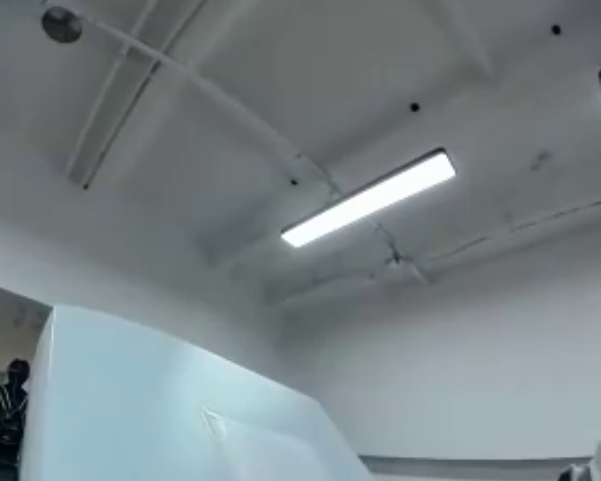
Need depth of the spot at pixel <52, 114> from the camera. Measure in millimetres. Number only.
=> 2371
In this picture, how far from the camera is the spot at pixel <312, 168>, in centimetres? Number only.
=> 240.0
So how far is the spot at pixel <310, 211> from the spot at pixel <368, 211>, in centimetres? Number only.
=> 107.5
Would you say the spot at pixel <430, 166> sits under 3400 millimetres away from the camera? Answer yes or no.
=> yes
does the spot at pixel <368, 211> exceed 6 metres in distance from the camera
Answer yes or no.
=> no
